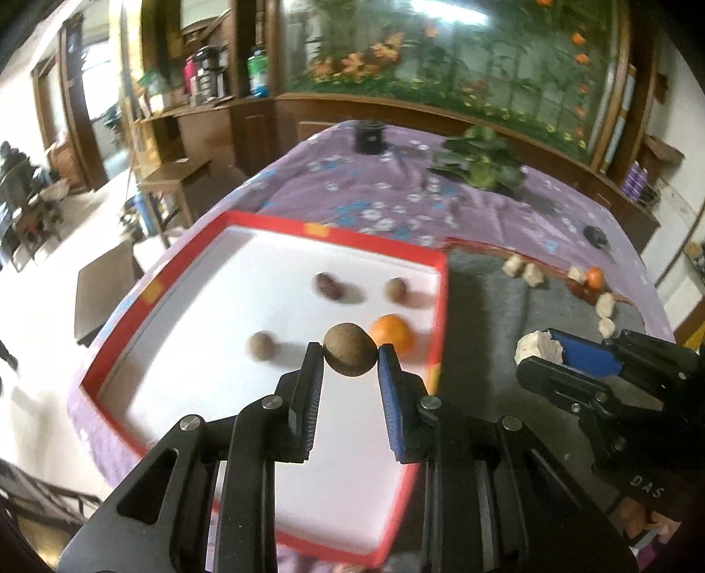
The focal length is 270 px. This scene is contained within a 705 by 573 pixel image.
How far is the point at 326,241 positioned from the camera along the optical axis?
288 millimetres

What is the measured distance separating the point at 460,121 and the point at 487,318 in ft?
3.969

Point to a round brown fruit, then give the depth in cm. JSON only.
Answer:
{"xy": [350, 350], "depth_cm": 11.3}

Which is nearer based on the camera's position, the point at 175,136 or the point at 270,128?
the point at 270,128

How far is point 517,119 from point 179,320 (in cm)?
154.2

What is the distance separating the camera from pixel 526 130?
992 mm

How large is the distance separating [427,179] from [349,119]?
1.002 m

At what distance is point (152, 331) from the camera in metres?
0.206

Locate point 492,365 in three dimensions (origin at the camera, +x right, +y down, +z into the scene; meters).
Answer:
(0.124, 0.067, 0.205)

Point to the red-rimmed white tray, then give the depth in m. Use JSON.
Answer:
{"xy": [229, 282], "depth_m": 0.252}

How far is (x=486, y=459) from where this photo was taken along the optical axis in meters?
0.060

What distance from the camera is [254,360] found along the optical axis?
19.7 centimetres

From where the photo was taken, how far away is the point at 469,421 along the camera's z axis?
72mm

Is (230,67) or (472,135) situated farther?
(230,67)

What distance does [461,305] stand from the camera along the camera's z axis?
0.248 m

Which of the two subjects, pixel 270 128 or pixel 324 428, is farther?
pixel 270 128

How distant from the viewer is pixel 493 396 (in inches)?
7.26

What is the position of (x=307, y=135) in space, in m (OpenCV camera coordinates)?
(-0.226, -0.825, 1.292)

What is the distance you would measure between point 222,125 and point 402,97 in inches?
37.30
